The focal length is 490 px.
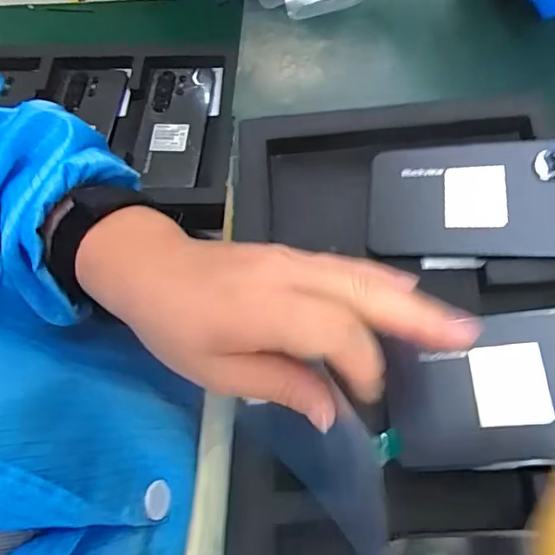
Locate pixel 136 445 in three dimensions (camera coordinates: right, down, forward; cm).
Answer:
(-7.7, 9.2, 29.6)

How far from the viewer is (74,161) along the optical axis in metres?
0.25

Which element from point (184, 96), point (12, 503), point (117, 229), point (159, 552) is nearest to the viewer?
point (12, 503)

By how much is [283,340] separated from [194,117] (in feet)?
1.48

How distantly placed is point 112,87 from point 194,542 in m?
0.54

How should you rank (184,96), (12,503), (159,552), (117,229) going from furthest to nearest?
(184,96) > (159,552) > (117,229) > (12,503)

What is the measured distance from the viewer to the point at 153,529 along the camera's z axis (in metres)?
0.30

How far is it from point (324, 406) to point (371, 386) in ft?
0.09

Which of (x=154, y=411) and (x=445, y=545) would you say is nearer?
(x=445, y=545)

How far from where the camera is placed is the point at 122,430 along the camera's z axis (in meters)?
0.28

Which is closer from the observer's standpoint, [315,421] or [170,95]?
[315,421]

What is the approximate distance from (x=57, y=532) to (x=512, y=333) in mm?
240

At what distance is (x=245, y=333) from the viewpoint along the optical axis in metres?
0.20

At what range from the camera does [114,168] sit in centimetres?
26.6

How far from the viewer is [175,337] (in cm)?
21.8

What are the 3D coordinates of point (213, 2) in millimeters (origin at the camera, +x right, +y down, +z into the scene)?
(-102, -439, 743)

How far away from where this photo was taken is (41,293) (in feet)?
0.91

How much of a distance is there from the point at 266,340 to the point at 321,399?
3.8 centimetres

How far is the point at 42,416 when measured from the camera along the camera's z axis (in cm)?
22.7

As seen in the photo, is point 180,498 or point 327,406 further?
point 180,498

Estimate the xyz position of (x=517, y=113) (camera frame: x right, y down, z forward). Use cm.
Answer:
(16.4, -11.3, 31.5)

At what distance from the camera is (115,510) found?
0.876 feet
